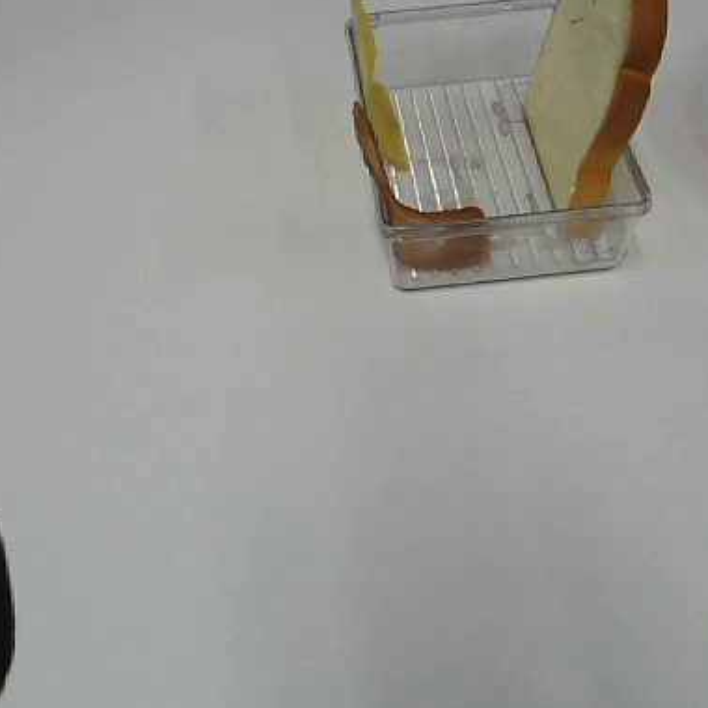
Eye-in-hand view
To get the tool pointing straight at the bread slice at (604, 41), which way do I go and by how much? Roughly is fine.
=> right by 118 millimetres, up by 45 millimetres
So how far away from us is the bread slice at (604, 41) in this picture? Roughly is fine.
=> about 447 millimetres
